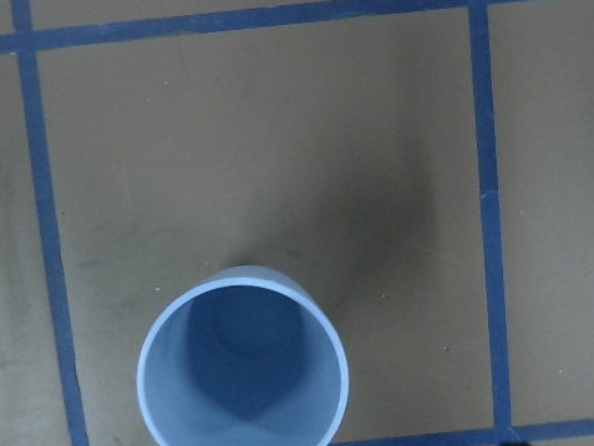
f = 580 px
1. How far apart are the spot at pixel (447, 297) and the spot at pixel (526, 120) in real space, point to point?
A. 22 millimetres B. 102 millimetres C. 47 millimetres D. 10 millimetres
B.
2. How far off is the spot at pixel (526, 120) from whoever took this picture?
A. 312 millimetres B. 178 millimetres C. 101 millimetres
A.
3. How much distance separates the camera from the spot at pixel (370, 64)?
A. 194 millimetres B. 307 millimetres
B.
4. What's the distance from my viewpoint to the spot at pixel (268, 85)?
A. 305 millimetres B. 185 millimetres
A.
5. Is the spot at pixel (193, 411) or the spot at pixel (447, 297) the nearer one?
A. the spot at pixel (193, 411) B. the spot at pixel (447, 297)
A.
6. How far into the scene is the spot at pixel (252, 5), counting from the camera?
A. 1062 millimetres B. 566 millimetres C. 302 millimetres
C.
